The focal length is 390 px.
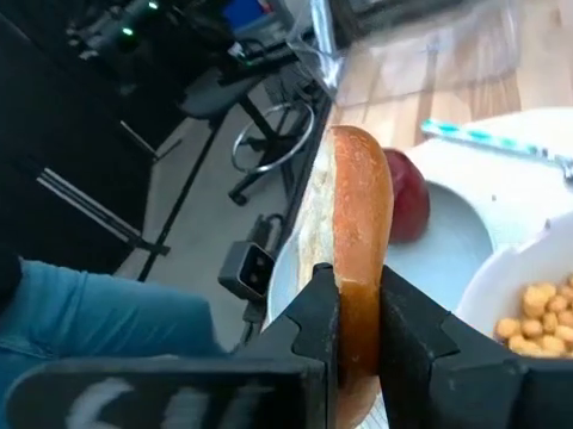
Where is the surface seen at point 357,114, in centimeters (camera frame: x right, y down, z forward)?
(9.7, -13.5, 52.1)

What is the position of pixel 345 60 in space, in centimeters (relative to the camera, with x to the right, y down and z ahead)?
(9.3, -24.1, 60.0)

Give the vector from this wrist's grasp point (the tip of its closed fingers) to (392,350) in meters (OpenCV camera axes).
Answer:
(0.004, 0.009, -0.030)

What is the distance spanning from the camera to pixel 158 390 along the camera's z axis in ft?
0.117

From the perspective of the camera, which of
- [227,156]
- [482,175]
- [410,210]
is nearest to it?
[410,210]

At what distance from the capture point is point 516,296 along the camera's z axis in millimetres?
201

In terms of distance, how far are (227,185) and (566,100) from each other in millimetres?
1792

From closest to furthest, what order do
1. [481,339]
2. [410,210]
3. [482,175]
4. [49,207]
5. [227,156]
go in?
[481,339]
[410,210]
[482,175]
[49,207]
[227,156]

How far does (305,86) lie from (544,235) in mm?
2168

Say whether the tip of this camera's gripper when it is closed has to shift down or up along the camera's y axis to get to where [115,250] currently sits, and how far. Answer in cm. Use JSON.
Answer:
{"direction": "down", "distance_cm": 16.9}

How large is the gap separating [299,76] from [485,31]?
1971 mm

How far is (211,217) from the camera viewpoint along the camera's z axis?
194.1 cm

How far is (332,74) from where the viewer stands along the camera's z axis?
1.885 ft

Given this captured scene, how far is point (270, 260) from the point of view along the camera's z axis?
0.391 metres

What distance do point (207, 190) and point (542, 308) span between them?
6.646 ft

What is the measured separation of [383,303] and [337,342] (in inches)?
0.53

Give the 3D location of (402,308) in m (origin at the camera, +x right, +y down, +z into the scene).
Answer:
(0.023, 0.019, 0.076)

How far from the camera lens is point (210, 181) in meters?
2.166

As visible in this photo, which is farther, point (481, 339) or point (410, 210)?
point (410, 210)

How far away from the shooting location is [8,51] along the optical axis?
2.146 meters

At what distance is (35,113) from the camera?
82.07 inches

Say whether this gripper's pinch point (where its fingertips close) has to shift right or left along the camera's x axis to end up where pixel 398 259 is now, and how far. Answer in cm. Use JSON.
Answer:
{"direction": "right", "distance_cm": 8.3}

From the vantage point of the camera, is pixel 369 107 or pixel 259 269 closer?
pixel 259 269

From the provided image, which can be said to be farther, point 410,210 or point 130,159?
point 130,159

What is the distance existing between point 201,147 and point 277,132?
2.274 feet

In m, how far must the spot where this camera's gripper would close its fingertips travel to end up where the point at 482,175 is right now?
0.298

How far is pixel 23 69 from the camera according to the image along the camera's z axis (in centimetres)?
215.8
